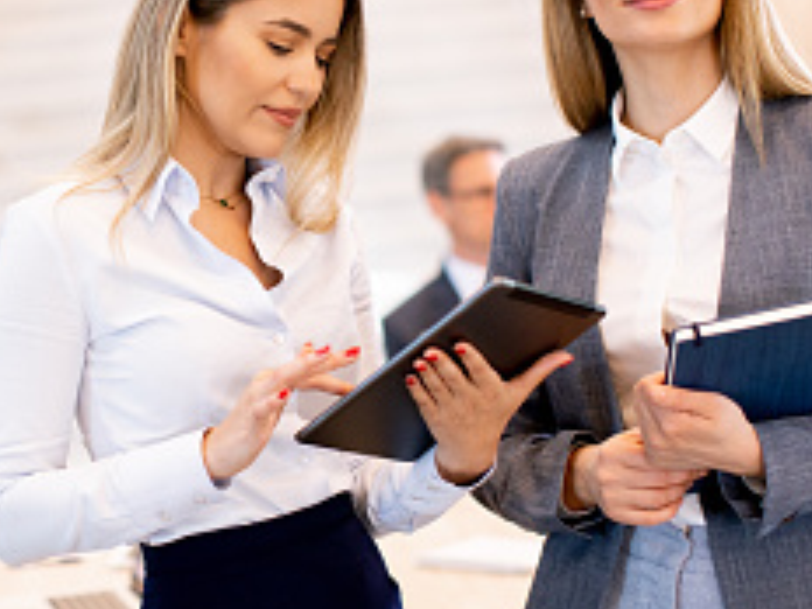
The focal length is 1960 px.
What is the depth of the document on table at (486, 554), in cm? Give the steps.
Opposite edges: (420, 554), (537, 563)
True size: about 19.5 cm
Size in pixels = sqrt((537 - 420)^2 + (563 - 554)^2) = 117 px
Depth = focal length * true size / size in pixels = 1960 * 19.5 / 117 = 326.7 cm
